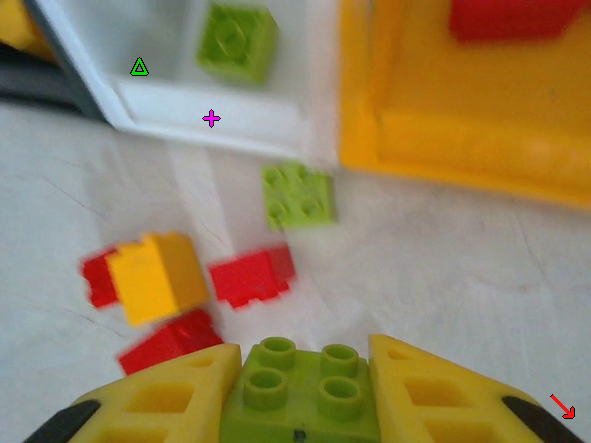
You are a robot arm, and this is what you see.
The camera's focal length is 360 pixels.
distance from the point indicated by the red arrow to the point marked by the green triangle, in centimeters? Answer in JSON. {"answer_cm": 25.6}
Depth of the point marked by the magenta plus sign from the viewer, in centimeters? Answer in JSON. {"answer_cm": 16.1}
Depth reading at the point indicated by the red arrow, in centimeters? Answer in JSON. {"answer_cm": 15.4}
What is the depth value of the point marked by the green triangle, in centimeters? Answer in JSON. {"answer_cm": 18.2}
